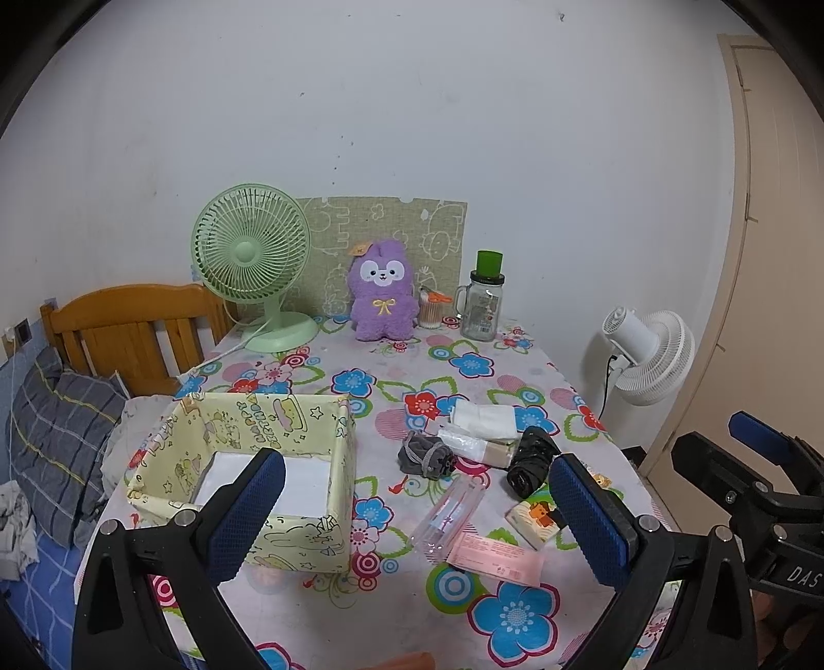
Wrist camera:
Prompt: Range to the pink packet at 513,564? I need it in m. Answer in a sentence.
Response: The camera is separated from the pink packet at 513,564 by 0.245 m.

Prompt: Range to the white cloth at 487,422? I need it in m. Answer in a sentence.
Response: The camera is separated from the white cloth at 487,422 by 0.400 m.

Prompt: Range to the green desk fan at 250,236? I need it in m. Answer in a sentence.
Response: The camera is separated from the green desk fan at 250,236 by 0.431 m.

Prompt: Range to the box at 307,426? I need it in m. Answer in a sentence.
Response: The camera is separated from the box at 307,426 by 0.325 m.

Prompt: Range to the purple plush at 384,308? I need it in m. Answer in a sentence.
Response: The camera is separated from the purple plush at 384,308 by 0.623 m.

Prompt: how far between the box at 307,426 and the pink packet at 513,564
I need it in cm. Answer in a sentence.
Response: In the real scene, the box at 307,426 and the pink packet at 513,564 are separated by 25.5 cm, point to point.

